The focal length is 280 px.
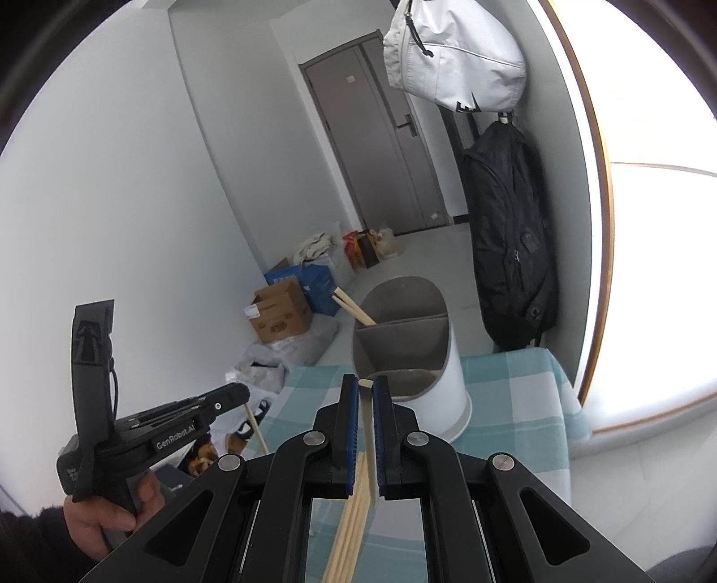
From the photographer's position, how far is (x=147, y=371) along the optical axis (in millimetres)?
795

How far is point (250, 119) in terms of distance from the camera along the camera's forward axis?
1.41m

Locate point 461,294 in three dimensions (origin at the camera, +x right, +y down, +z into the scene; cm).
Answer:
(48.5, -8.7, 136.1)

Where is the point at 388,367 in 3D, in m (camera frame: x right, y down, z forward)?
(0.025, 0.066, 0.321)

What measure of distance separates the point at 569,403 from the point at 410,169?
2378 mm

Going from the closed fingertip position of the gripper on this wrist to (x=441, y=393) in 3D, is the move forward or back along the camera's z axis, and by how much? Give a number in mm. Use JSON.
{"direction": "forward", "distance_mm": 120}

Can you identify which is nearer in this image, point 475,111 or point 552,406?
point 552,406

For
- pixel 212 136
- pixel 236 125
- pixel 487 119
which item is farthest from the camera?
pixel 236 125

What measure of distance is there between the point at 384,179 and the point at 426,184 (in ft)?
1.31

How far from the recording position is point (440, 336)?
0.27 meters

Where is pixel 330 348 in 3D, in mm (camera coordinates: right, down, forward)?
(-181, 181, 1345)

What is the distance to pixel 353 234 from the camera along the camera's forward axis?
82.08 inches

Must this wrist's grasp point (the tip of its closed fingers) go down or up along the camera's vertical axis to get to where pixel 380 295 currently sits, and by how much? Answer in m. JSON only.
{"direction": "up", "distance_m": 0.055}

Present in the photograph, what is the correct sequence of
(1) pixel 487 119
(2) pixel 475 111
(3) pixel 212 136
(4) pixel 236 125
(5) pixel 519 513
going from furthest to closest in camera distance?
(4) pixel 236 125, (3) pixel 212 136, (1) pixel 487 119, (2) pixel 475 111, (5) pixel 519 513

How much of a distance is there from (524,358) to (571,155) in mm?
290

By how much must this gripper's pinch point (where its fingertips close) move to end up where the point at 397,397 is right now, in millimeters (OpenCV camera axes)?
(29, 46, 127)

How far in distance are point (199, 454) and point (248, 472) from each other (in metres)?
1.10

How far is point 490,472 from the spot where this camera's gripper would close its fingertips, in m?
0.08

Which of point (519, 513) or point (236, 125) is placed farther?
point (236, 125)

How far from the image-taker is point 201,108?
1.03m

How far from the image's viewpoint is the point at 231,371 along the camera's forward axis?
44.90 inches

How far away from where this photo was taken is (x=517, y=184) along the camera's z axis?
0.37 meters

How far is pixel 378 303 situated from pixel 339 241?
1.52 m

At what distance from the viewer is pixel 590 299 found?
28.7 centimetres

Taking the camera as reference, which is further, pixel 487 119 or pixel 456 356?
pixel 487 119

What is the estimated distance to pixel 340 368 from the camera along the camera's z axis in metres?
0.49

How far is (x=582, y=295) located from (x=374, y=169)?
95.56 inches
